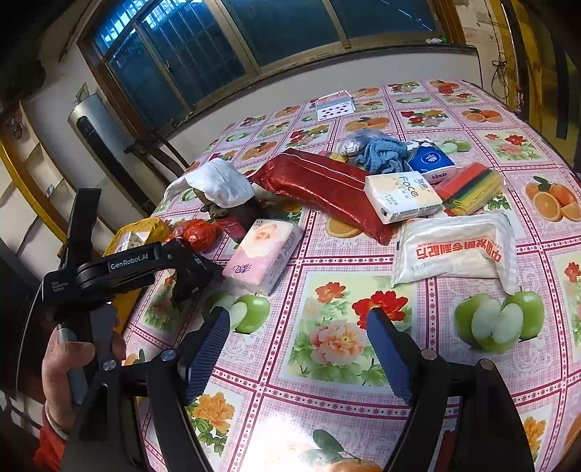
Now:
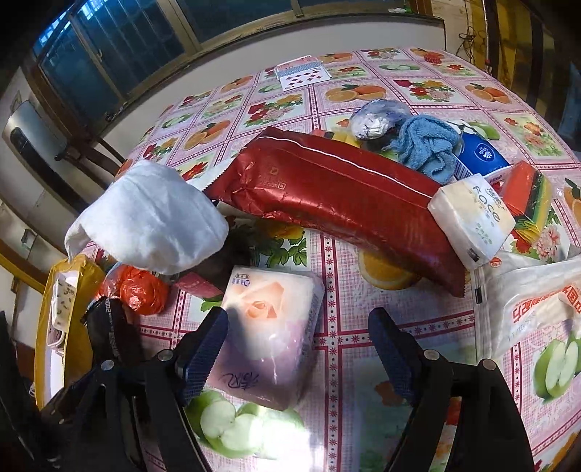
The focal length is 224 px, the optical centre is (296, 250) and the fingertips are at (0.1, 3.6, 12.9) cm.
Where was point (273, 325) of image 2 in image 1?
[266, 241]
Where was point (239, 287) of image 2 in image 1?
[256, 226]
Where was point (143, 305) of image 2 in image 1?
[197, 240]
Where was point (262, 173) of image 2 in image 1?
[276, 171]
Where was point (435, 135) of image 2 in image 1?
[386, 148]
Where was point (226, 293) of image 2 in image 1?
[249, 231]
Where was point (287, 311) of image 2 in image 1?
[275, 236]
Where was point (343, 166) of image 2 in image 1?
[321, 169]
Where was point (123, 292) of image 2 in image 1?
[186, 233]
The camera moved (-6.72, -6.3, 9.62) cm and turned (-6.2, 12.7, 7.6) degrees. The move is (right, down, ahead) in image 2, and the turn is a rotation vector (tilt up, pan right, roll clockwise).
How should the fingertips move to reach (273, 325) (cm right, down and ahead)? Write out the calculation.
In image 1: (266, 241)
Lens distortion: small
With the camera's turn undone = (266, 241) rotated by (6.2, -12.7, -7.6) degrees = (210, 223)
Disparity in y = 223 - 325 = -102 px
Pixels from centre = 223 - 250 = -27 px
Depth = (focal length × move down - pixels from centre × move ahead) / disparity = (224 × (-6.3) - (-27) × 9.62) / (-102) = (-1411.2 - (-259.74)) / (-102) = -1151.46 / (-102) = 11.3 cm
Right of the camera = (x - centre x) × depth / focal length = (273 - 296) × 11.3 / 224 = -1.2 cm
Down from the camera = (y - centre y) × depth / focal length = (325 - 250) × 11.3 / 224 = 3.8 cm
Offset = (right, down, depth) - fingertips = (-1.2, 3.8, 11.3) - (0.1, 3.6, 12.9) = (-1.3, 0.2, -1.6) cm
Would the fingertips close on that exact spot? yes
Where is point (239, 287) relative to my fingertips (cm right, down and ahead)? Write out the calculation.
In image 1: (256, 226)
Lens distortion: small
With the camera's turn undone = (256, 226) rotated by (6.2, -12.7, -7.6) degrees = (196, 208)
Disparity in y = 208 - 287 = -79 px
Pixels from centre = 208 - 250 = -42 px
Depth = (focal length × move down - pixels from centre × move ahead) / disparity = (224 × (-6.3) - (-42) × 9.62) / (-79) = (-1411.2 - (-404.04)) / (-79) = -1007.16 / (-79) = 12.7 cm
Right of the camera = (x - centre x) × depth / focal length = (239 - 296) × 12.7 / 224 = -3.2 cm
Down from the camera = (y - centre y) × depth / focal length = (287 - 250) × 12.7 / 224 = 2.1 cm
Offset = (right, down, depth) - fingertips = (-3.2, 2.1, 12.7) - (0.1, 3.6, 12.9) = (-3.3, -1.5, -0.2) cm
Would the fingertips close on that exact spot? maybe
